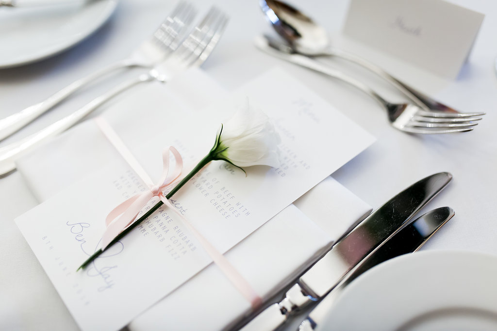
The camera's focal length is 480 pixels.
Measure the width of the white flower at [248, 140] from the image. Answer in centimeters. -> Roughly 4.2 centimeters.
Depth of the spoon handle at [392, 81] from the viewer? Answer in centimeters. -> Maybe 41.4 centimeters.
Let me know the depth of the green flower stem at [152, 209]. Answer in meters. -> It's roughly 0.304 meters from the lens.
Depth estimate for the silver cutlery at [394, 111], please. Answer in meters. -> Roughly 0.395 meters from the viewpoint.
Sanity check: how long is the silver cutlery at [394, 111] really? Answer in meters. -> close to 0.190 meters
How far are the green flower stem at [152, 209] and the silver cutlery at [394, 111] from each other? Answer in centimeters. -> My estimate is 21.6 centimeters.
